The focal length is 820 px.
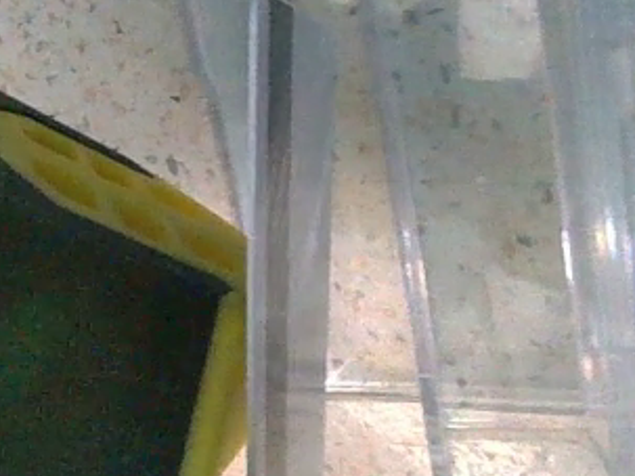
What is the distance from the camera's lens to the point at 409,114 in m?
0.17

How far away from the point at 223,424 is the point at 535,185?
8.1 cm

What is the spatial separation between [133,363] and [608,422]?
0.355 ft

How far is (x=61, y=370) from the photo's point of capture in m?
0.10

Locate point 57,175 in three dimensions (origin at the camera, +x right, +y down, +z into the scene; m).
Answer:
(-0.035, -0.008, 0.107)

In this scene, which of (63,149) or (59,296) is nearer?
(59,296)

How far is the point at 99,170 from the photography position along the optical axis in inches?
4.99

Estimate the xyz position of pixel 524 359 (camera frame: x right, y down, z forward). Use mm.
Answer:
(42, 25, 172)

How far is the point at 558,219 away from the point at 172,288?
8.9cm

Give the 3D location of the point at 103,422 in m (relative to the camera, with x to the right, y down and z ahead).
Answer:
(-0.027, 0.023, 0.101)

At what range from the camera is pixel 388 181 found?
0.17 meters

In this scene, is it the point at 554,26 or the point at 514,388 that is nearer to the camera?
the point at 554,26

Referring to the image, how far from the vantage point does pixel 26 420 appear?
0.10m

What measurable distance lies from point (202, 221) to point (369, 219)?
0.176 feet

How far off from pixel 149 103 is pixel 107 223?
0.322 feet

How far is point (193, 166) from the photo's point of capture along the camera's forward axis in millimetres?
191

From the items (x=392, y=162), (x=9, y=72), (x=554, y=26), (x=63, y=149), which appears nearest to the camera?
(x=63, y=149)

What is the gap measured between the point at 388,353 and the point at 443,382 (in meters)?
0.01

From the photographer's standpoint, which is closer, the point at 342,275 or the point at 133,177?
the point at 133,177

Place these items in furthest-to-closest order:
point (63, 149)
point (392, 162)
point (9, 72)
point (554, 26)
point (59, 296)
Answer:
point (9, 72)
point (392, 162)
point (554, 26)
point (63, 149)
point (59, 296)

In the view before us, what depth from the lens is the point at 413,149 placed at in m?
0.17

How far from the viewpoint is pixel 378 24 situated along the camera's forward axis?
162mm

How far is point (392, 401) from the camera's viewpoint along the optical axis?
188 millimetres
